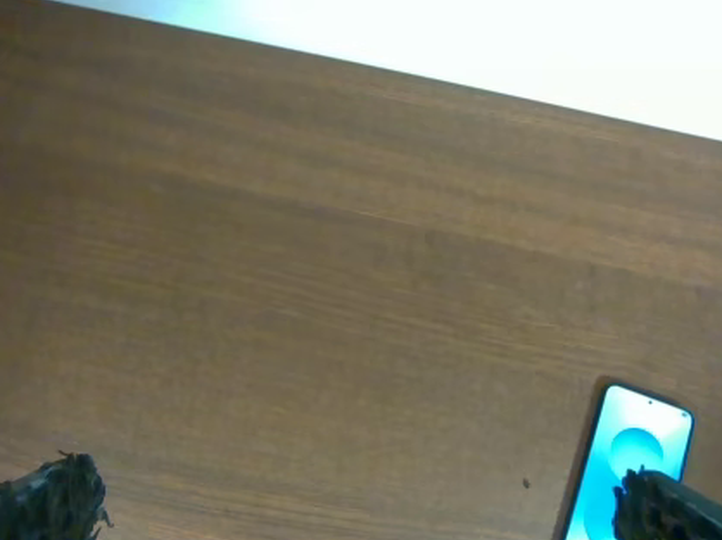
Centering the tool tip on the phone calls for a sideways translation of 22 cm to the right.
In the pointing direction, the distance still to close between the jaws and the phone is 28 cm.
